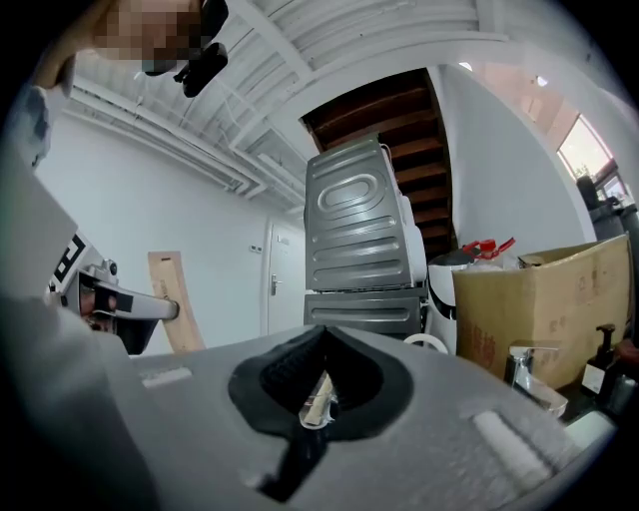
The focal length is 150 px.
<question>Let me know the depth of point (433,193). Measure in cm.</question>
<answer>147.7 centimeters</answer>
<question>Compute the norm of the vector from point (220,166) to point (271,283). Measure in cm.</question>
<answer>179.2 centimeters</answer>
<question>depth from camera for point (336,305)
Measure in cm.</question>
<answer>62.0 centimeters</answer>
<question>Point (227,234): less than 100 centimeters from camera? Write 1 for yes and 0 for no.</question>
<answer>0</answer>
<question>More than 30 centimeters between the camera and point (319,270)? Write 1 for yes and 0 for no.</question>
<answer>1</answer>
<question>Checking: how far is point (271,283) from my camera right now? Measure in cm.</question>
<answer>228.3 centimeters</answer>
